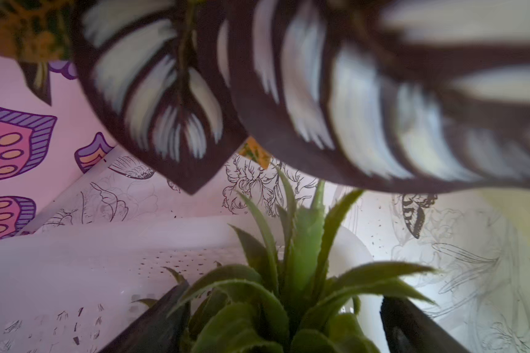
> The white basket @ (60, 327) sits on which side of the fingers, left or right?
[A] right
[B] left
[B]
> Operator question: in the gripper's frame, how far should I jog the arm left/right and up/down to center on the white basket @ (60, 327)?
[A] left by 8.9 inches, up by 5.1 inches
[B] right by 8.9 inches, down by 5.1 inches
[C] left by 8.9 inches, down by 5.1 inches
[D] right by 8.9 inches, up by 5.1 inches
[C]
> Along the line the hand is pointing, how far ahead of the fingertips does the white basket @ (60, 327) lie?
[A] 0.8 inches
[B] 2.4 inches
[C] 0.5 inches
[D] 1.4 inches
[B]
